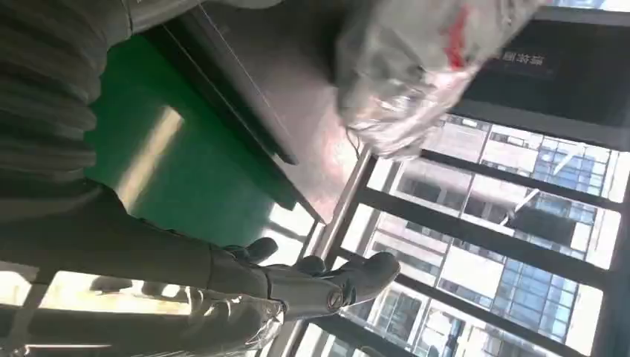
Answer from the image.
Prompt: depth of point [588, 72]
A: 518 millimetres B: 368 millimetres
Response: B

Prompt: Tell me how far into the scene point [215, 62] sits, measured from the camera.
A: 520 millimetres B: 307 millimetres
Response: B

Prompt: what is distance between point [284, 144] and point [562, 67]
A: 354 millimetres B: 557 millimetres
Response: A

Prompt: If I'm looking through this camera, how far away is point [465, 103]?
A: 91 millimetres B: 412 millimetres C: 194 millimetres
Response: B

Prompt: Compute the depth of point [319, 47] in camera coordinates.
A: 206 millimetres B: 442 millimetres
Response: B

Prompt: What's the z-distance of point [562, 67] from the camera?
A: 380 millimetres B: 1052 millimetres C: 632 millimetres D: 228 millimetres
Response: A

